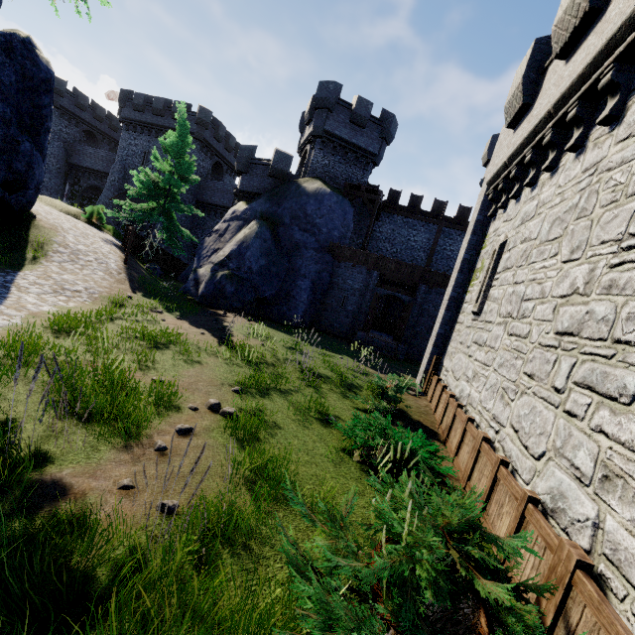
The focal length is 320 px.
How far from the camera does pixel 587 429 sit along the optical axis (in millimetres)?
3873

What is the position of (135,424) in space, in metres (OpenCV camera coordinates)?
(-2.72, 1.59, 4.75)

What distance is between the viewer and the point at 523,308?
6699 mm

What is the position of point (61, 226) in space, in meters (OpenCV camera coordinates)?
(-13.63, -4.83, 16.88)

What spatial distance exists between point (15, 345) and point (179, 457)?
169 inches

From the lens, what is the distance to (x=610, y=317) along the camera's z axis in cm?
409

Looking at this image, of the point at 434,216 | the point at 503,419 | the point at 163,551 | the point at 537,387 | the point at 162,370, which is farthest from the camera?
the point at 434,216

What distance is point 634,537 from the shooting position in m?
2.91

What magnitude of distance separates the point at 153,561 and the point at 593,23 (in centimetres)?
1136

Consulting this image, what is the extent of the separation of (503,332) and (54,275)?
51.2 ft

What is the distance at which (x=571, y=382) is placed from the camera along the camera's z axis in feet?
14.5

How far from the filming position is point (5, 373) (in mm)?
5238

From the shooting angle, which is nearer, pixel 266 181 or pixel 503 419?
pixel 503 419

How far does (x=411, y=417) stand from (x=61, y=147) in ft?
173

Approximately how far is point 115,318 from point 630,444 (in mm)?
12352

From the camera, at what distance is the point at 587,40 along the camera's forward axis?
650 cm

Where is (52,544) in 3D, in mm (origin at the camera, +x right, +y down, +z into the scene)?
(-2300, 1965, 2752)

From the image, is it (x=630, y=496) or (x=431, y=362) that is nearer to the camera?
(x=630, y=496)

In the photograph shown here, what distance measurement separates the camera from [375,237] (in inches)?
1077

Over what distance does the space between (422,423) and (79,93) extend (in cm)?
5438

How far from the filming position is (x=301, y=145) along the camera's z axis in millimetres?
27781

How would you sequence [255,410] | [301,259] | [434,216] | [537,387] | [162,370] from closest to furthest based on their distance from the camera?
[537,387] < [255,410] < [162,370] < [301,259] < [434,216]

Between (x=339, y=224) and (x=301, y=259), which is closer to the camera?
(x=301, y=259)
